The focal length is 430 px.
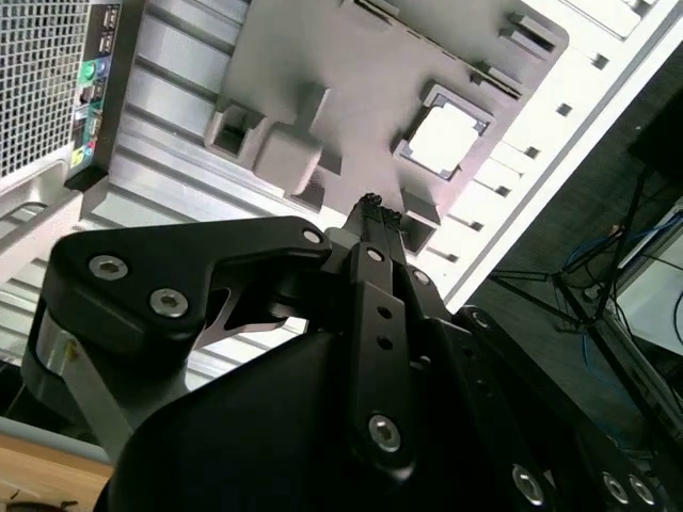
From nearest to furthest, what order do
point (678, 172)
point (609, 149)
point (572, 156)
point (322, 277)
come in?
point (322, 277) → point (572, 156) → point (678, 172) → point (609, 149)

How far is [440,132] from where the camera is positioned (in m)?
0.329

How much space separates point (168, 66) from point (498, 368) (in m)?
0.335

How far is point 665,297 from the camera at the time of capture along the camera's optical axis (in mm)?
1274

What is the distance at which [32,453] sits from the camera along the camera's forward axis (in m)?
0.823

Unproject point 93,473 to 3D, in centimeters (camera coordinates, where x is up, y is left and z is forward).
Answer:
(-44.4, 49.8, 84.6)

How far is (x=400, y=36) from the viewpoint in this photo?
30.8cm

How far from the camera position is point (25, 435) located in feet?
2.763

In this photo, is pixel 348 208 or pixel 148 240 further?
pixel 348 208

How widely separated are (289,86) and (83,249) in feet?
0.940

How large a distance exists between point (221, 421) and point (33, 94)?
272mm

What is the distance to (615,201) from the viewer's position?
1.263m

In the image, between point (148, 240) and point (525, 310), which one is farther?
point (525, 310)

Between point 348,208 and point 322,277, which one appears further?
point 348,208

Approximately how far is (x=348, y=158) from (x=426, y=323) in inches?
10.76

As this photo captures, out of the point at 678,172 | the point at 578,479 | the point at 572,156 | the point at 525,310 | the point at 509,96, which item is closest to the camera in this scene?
the point at 578,479

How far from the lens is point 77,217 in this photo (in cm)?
33.7

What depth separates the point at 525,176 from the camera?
36.9 cm

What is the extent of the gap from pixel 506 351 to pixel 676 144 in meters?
1.326

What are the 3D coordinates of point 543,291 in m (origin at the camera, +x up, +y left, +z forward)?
(-0.124, -0.672, 1.389)

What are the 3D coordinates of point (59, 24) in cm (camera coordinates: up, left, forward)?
(13.2, 16.1, 24.0)

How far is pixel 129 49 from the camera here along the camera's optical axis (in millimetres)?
309

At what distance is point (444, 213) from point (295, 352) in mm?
325
